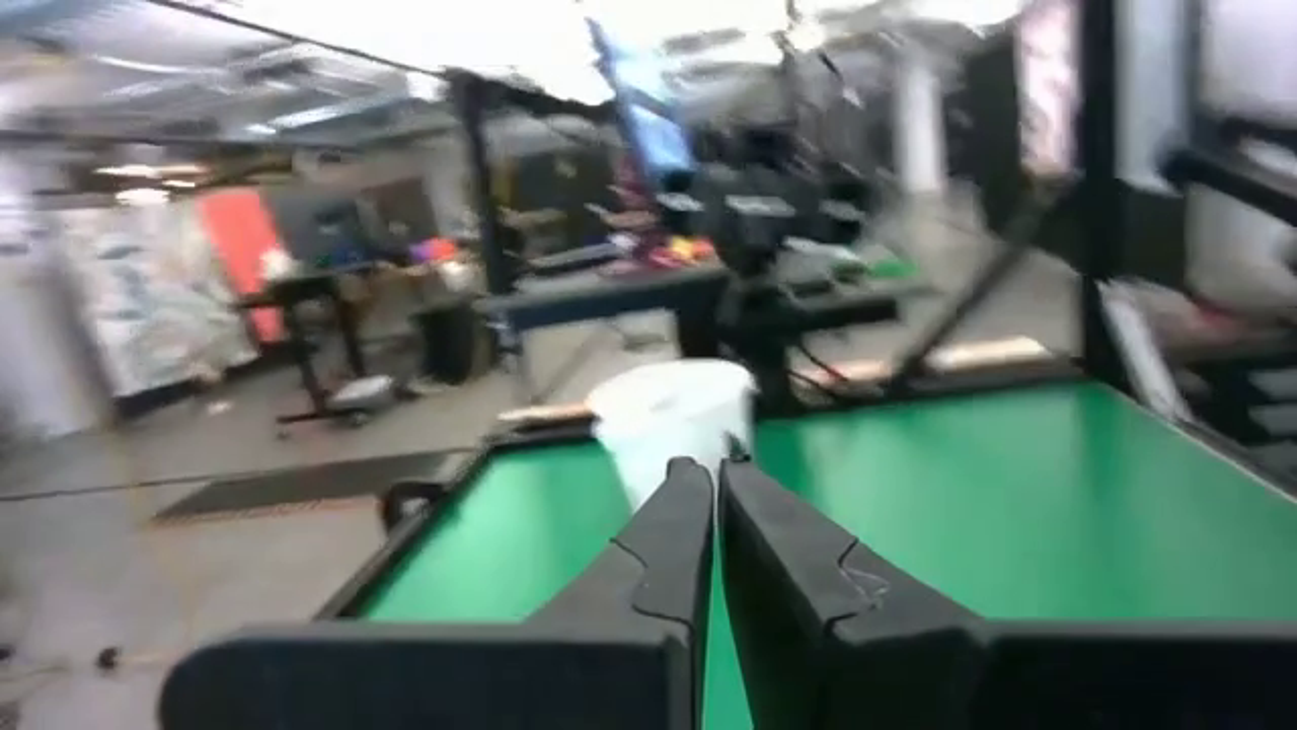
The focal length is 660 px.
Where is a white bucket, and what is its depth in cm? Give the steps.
Location: (645, 418)
Edge pixels: (607, 449), (751, 395)
Size in the image = sqrt((751 - 607)^2 + (449 - 395)^2) = 154 px
True size: about 13.4 cm
Distance from the camera = focal length * true size / size in the image = 660 * 13.4 / 154 = 57.4 cm
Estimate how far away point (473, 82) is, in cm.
108.7
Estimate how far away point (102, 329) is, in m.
4.966
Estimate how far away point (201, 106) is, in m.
5.008
